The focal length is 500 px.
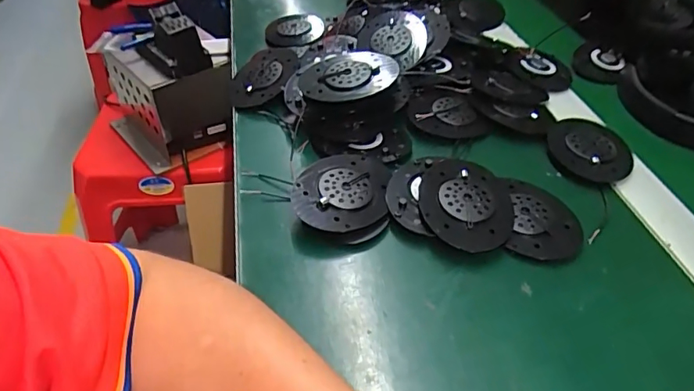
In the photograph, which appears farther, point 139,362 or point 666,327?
point 666,327

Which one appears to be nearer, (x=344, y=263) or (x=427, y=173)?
(x=344, y=263)

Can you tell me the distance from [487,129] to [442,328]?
21.0 cm

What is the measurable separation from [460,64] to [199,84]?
43.2 centimetres

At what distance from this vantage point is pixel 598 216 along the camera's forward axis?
1.216ft

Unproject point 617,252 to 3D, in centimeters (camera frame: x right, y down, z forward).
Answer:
(18.9, 4.0, 34.8)

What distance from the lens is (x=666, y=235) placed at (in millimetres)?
358

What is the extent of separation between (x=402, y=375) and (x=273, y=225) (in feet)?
0.48

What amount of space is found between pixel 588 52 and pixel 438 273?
37.7cm

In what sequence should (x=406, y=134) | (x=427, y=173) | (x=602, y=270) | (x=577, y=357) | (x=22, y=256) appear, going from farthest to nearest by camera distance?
1. (x=406, y=134)
2. (x=427, y=173)
3. (x=602, y=270)
4. (x=577, y=357)
5. (x=22, y=256)

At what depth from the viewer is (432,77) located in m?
0.48

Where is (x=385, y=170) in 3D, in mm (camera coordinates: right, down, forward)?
(31, -20, 402)

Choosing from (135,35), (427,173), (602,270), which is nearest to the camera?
(602,270)

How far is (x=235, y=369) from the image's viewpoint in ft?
0.71

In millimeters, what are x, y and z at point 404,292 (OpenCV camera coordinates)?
(38, 63, 326)

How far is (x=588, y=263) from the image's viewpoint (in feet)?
1.12

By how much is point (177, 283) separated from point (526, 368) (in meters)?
0.20

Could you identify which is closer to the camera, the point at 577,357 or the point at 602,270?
the point at 577,357

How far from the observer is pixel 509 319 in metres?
0.31

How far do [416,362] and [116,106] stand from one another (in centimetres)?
82.7

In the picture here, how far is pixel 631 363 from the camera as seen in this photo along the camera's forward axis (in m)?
0.29

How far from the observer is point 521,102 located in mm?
467

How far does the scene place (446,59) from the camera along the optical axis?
508 millimetres
